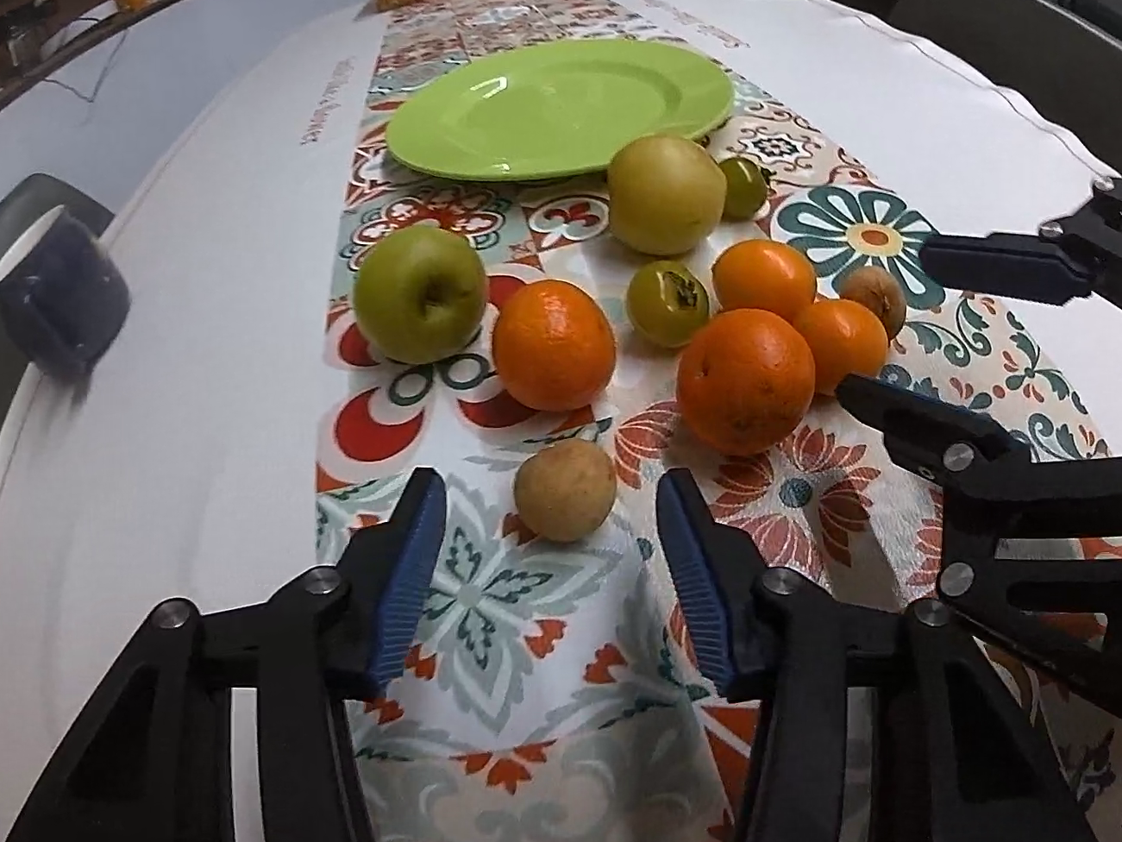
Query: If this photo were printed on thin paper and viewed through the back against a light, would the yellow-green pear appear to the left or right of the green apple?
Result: left
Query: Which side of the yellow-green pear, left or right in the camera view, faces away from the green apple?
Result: right
